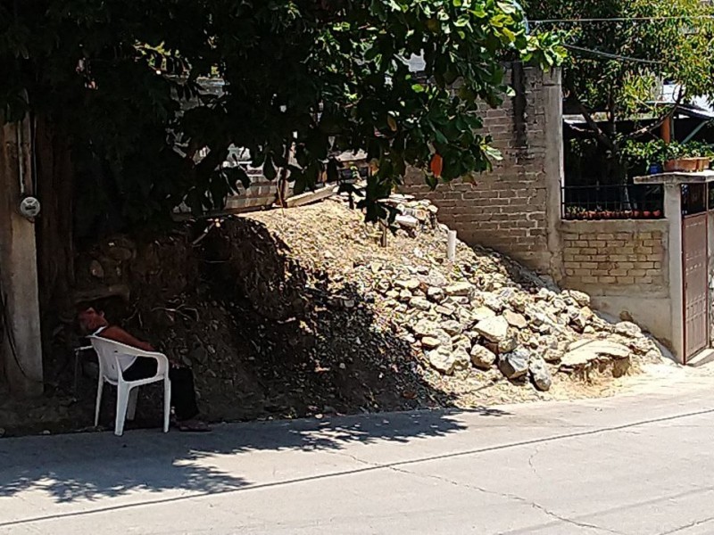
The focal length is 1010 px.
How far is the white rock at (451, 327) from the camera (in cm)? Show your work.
Edges: (440, 327), (463, 327)
Real span ~ 29.2 cm
Apparent span = 463 - 440 = 23 px
Distance from the camera = focal length * real span / apparent span = 1010 * 29.2 / 23 = 1282.3 cm
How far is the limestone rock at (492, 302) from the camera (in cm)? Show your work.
Edges: (481, 294), (503, 307)
Real span ~ 35.1 cm
Apparent span = sqrt((503 - 481)**2 + (307 - 294)**2) = 26 px
Distance from the camera = focal length * real span / apparent span = 1010 * 35.1 / 26 = 1363.5 cm
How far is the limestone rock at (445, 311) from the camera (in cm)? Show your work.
Edges: (434, 308), (454, 310)
Real span ~ 27.4 cm
Apparent span = sqrt((454 - 434)**2 + (310 - 308)**2) = 20 px
Distance from the camera = focal length * real span / apparent span = 1010 * 27.4 / 20 = 1383.7 cm
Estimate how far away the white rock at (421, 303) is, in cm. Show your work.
Edges: (409, 300), (430, 307)
Real span ~ 29.3 cm
Apparent span = sqrt((430 - 409)**2 + (307 - 300)**2) = 22 px
Distance from the camera = focal length * real span / apparent span = 1010 * 29.3 / 22 = 1345.1 cm
